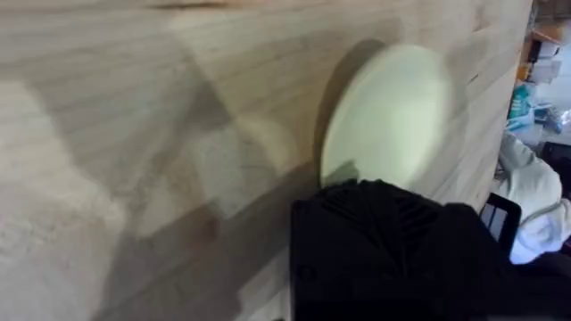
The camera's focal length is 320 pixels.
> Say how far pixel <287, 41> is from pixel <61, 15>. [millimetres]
approx 88 mm
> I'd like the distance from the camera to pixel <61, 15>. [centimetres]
8.4 cm.
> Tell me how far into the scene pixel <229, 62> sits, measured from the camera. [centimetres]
Close to 12.6 cm.
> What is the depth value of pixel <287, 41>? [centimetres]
Its depth is about 14.7 cm.
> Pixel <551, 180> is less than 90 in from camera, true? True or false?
True
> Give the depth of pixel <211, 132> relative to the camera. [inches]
Maybe 5.0 in.
